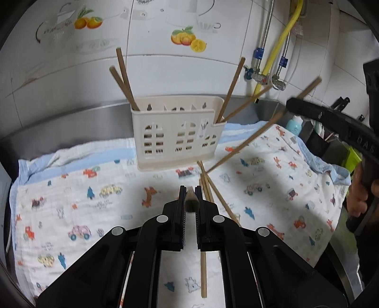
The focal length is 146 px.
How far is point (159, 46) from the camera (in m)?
0.265
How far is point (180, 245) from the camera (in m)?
0.067
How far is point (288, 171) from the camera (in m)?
0.381
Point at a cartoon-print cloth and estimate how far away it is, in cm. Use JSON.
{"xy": [94, 201], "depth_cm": 22.7}
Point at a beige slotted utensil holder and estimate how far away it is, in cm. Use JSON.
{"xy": [176, 137], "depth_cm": 27.4}
